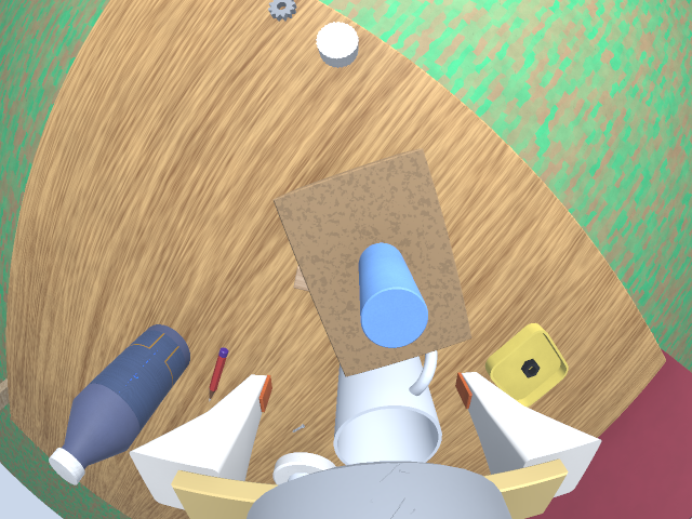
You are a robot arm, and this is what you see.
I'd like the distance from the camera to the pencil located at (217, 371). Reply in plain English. The camera is 34.3 cm from the pencil located at (217, 371).
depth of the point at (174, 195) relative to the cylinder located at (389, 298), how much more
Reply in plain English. Something like 16.4 cm.
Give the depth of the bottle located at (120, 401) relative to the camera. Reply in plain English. 22.1 cm.
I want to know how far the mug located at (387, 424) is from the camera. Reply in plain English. Depth: 31.0 cm.
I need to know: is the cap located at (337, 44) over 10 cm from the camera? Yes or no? Yes.
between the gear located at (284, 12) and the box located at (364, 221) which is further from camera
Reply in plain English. The gear is more distant.
